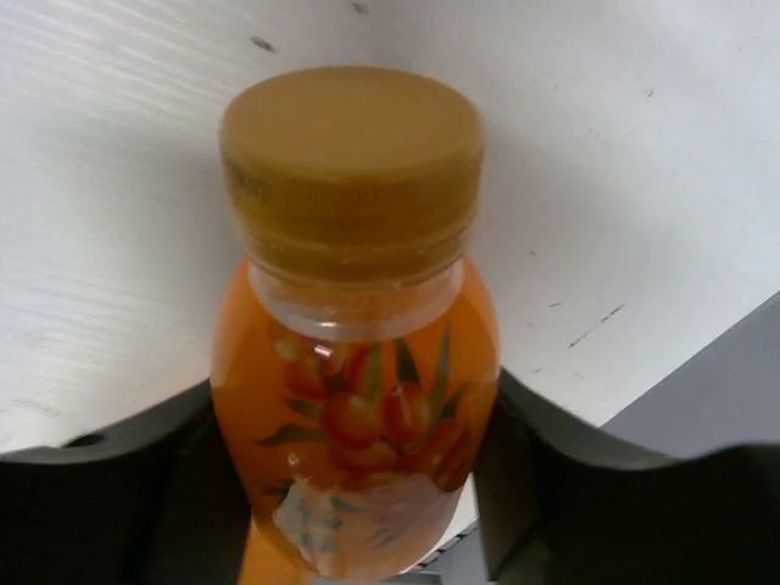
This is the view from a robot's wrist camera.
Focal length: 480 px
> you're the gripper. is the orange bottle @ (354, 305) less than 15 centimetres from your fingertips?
Yes.
